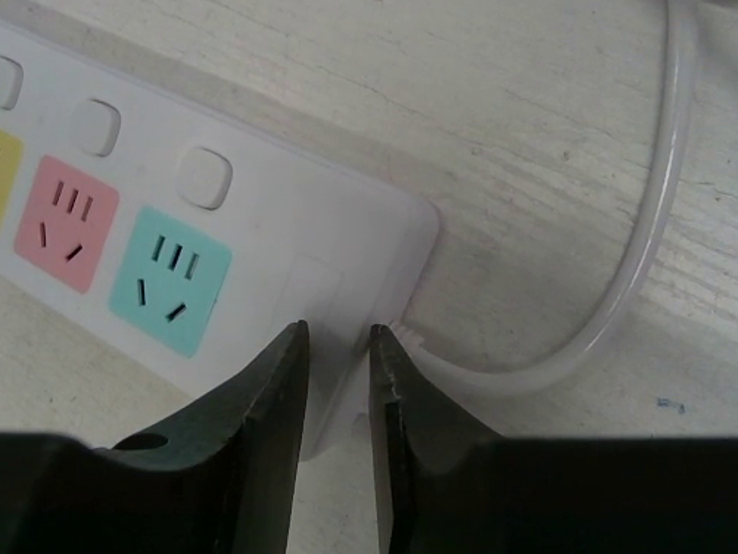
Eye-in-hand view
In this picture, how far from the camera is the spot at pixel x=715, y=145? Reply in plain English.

The camera is 5.8 inches from the spot at pixel x=715, y=145.

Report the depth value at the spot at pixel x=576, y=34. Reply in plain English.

6.2 inches, roughly.

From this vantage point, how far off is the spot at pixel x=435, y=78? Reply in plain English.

The camera is 6.6 inches from the spot at pixel x=435, y=78.

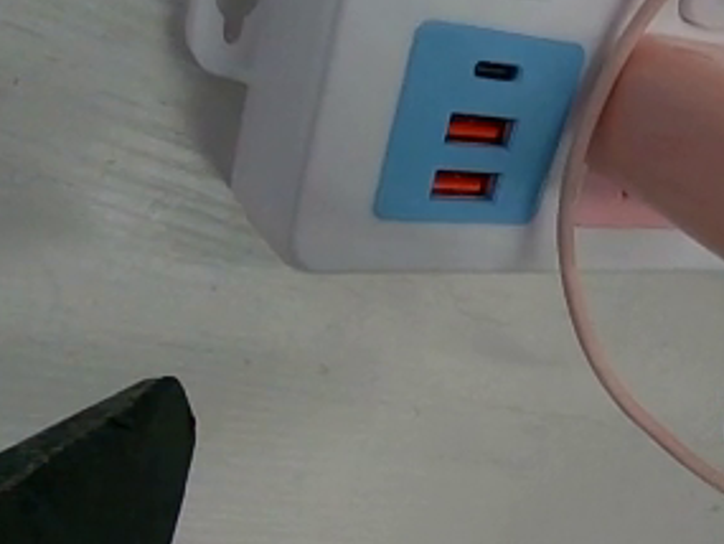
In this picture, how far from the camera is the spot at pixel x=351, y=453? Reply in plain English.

The camera is 9.2 inches from the spot at pixel x=351, y=453.

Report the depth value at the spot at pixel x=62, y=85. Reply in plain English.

6.6 inches, roughly.

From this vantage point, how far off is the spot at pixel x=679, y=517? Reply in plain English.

The camera is 12.0 inches from the spot at pixel x=679, y=517.

